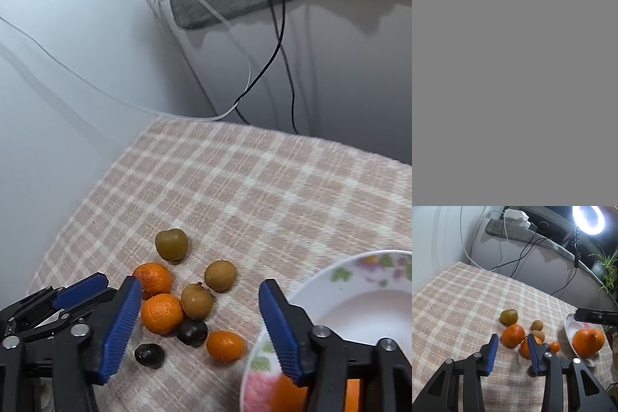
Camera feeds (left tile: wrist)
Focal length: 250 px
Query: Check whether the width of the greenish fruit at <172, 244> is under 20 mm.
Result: No.
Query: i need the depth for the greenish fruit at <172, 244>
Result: From the viewpoint of this photo, the greenish fruit at <172, 244> is 234 mm away.
